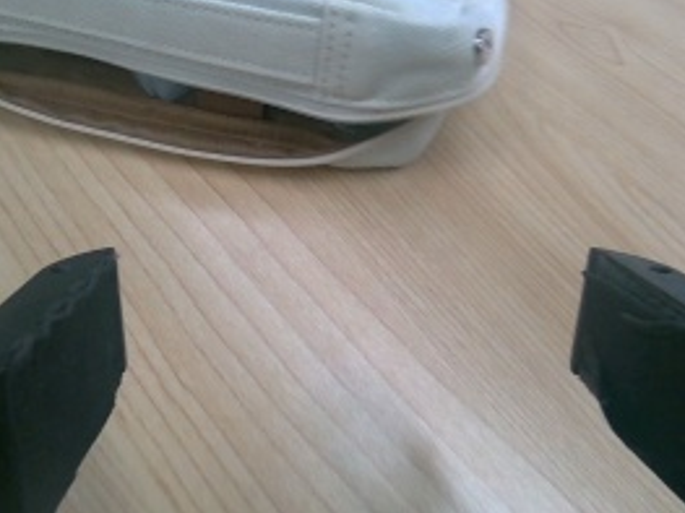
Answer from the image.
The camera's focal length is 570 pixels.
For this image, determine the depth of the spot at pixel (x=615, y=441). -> about 16.0cm
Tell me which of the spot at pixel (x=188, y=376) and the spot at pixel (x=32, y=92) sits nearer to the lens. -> the spot at pixel (x=188, y=376)
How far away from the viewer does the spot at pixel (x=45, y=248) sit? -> about 17.5cm
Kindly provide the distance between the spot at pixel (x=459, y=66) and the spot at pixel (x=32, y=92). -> about 15.0cm
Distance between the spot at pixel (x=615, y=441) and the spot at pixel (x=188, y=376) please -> about 11.9cm
